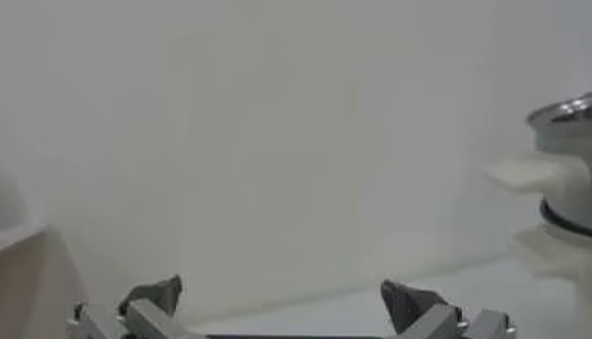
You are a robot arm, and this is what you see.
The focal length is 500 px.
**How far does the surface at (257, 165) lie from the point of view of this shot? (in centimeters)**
Somewhere near 69.6 centimeters.

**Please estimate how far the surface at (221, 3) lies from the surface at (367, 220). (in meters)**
About 0.356 meters.

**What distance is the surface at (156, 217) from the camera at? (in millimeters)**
Roughly 715 millimeters from the viewpoint.

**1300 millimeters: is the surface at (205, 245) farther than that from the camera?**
no

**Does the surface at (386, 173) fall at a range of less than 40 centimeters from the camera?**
no

